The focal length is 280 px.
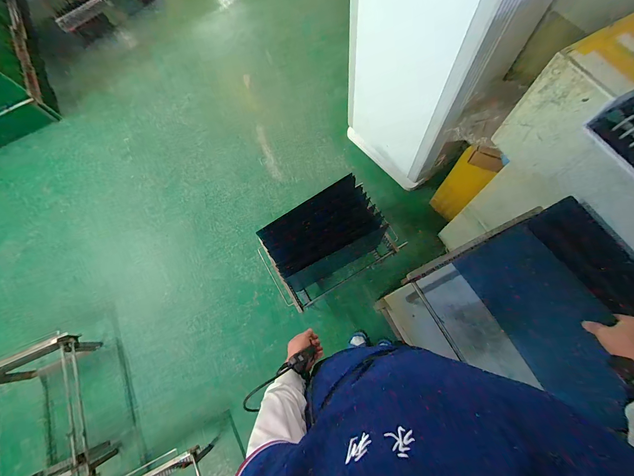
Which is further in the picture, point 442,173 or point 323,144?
point 323,144

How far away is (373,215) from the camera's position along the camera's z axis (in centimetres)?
140.0

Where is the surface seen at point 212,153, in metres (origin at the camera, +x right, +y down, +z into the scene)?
(-0.755, -0.611, 1.993)

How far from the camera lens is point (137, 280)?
1.683 metres

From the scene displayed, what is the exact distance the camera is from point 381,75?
133.4 centimetres

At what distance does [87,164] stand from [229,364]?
1831 mm

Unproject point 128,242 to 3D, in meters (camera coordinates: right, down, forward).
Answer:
(-1.207, 0.031, 1.775)

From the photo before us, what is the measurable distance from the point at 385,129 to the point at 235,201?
1.018 m

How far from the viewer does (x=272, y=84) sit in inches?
89.09

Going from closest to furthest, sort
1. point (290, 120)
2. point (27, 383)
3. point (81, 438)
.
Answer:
point (81, 438)
point (27, 383)
point (290, 120)

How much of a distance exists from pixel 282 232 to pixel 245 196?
55.7 cm

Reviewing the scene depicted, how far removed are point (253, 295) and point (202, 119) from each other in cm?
148.8

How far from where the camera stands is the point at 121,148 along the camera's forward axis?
2096 millimetres

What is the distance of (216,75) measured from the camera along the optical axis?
2.291m

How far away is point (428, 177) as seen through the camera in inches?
63.84

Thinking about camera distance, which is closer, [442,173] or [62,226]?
[442,173]

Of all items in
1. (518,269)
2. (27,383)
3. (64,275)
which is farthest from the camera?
(64,275)

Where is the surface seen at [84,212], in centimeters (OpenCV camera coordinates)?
(-157.7, -17.5, 187.8)

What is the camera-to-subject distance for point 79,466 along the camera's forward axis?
1189mm

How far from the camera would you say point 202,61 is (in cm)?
238.2

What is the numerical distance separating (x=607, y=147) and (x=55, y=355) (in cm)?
245.7

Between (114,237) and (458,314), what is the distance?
6.585 ft
